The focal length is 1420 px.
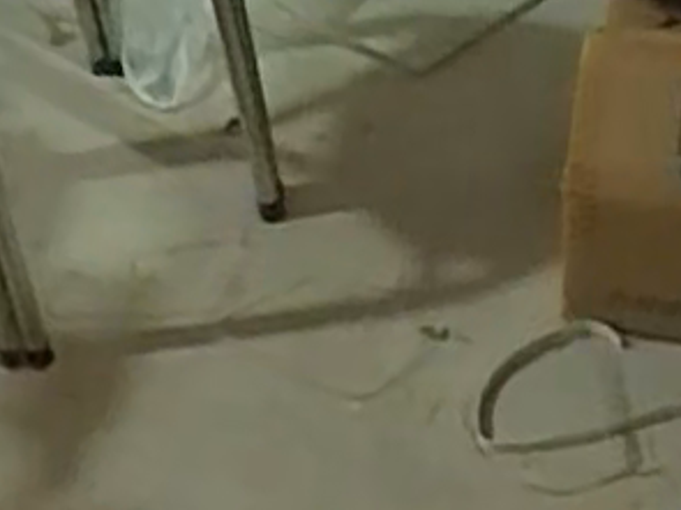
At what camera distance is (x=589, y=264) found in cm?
123.3

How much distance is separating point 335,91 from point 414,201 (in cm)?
16.2

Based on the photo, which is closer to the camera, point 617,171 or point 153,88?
point 617,171

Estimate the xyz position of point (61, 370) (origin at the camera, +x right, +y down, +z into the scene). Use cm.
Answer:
(-25.4, 10.4, 130.6)

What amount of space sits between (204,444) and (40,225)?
333 millimetres

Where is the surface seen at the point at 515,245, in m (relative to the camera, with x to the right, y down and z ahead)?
(0.168, -0.009, 1.354)

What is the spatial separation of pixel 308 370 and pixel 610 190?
1.025ft

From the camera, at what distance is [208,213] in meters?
1.384

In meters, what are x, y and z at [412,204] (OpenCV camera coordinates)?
(0.071, -0.051, 1.408)

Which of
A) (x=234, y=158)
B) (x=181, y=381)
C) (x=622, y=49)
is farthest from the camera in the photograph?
(x=234, y=158)

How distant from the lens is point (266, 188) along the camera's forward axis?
4.546 ft

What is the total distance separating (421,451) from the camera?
120.3cm

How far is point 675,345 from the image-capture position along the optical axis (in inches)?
48.85

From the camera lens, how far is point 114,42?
1.521 metres

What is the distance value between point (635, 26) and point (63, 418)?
59.9cm

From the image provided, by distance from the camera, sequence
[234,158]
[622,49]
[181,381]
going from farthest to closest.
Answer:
[234,158]
[181,381]
[622,49]

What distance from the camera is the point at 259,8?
5.197 feet

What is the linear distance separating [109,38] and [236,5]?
10.22 inches

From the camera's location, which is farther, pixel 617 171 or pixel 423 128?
pixel 423 128

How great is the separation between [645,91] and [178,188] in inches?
19.81

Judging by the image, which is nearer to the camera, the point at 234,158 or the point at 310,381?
the point at 310,381

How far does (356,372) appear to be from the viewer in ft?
4.149

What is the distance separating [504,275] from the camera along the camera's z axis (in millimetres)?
1337
